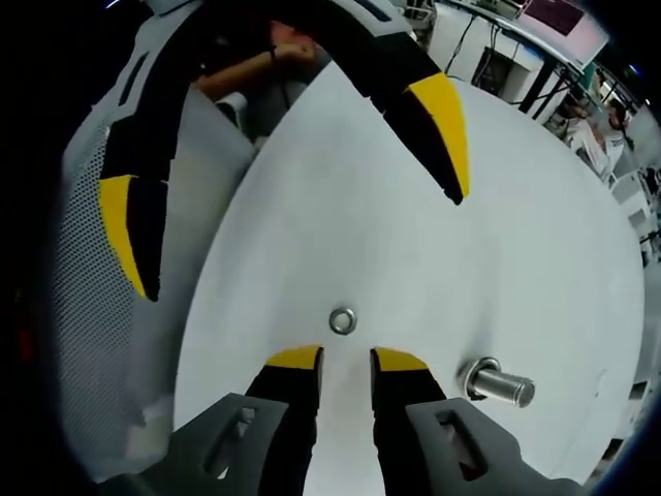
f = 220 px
**Question:** Which of the steel washer @ (x=342, y=320) or the upright steel bolt @ (x=501, y=384) is the shorter distance from the camera?
**Answer:** The upright steel bolt.

**Question:** What width must the gripper clear to close on the steel washer @ (x=342, y=320)? A rough figure will do.
**Answer:** 2 cm.

**Question:** Now find how far the steel washer @ (x=342, y=320) is from the upright steel bolt @ (x=501, y=384). A rough figure will do.
**Answer:** 12 cm.

